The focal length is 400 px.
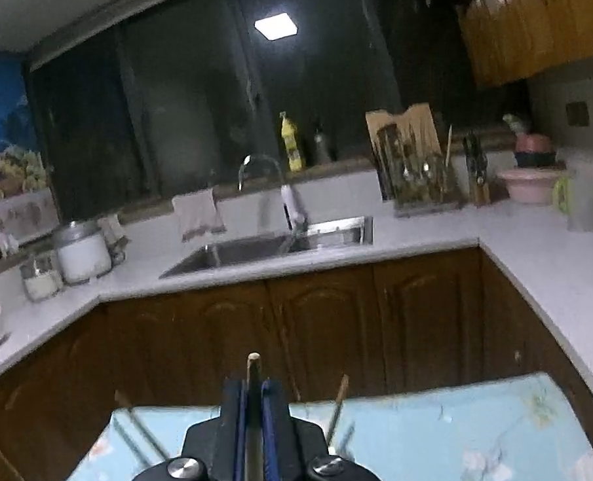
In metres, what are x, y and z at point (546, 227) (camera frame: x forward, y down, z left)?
(1.081, -0.061, -0.780)

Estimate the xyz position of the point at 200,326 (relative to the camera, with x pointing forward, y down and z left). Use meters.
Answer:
(1.428, 0.316, 0.351)

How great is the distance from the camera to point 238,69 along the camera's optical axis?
1.89 metres

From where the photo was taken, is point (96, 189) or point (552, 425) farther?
point (96, 189)

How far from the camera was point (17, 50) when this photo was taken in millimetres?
1869

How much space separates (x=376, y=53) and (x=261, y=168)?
789mm

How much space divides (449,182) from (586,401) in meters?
1.22

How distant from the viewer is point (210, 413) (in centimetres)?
64.6

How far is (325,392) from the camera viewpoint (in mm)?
1404

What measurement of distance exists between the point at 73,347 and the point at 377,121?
1472 mm

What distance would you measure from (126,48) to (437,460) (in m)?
2.34

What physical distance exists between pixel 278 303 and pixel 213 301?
235 mm

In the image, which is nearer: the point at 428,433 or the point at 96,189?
the point at 428,433

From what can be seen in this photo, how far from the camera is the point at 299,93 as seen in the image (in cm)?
185.5

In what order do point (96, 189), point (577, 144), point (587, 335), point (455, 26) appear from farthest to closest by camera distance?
1. point (96, 189)
2. point (455, 26)
3. point (577, 144)
4. point (587, 335)

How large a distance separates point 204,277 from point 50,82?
1.78 meters

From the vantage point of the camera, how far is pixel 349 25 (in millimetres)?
1740

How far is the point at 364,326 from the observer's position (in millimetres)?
1314

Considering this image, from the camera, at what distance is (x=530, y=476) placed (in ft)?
1.20

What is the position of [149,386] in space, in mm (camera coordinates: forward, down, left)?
(1556, 618, 622)

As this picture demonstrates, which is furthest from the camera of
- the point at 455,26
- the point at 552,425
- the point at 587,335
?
the point at 455,26

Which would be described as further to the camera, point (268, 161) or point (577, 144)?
point (268, 161)

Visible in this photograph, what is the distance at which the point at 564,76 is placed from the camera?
1170mm
